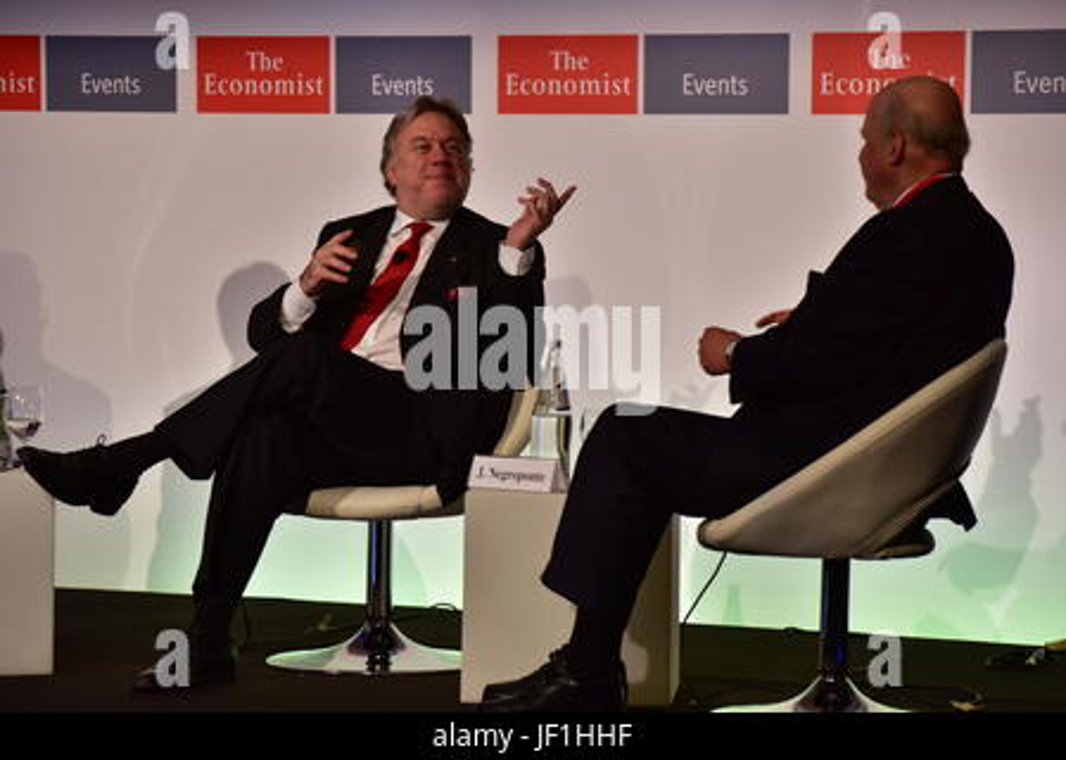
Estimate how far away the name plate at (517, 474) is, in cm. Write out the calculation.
Edges: (469, 473), (566, 479)
Physical span ≈ 22.6 cm
Span in pixels = √((566 − 469)² + (479 − 473)²) = 97 px
Focal length ≈ 3390 px
Distance = focal length × physical span / span in pixels = 3390 × 22.6 / 97 = 789.8 cm
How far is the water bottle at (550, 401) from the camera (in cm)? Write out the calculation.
Edges: (560, 340), (560, 474)
Physical span ≈ 34.2 cm
Span in pixels = 474 − 340 = 134 px
Distance = focal length × physical span / span in pixels = 3390 × 34.2 / 134 = 865.2 cm
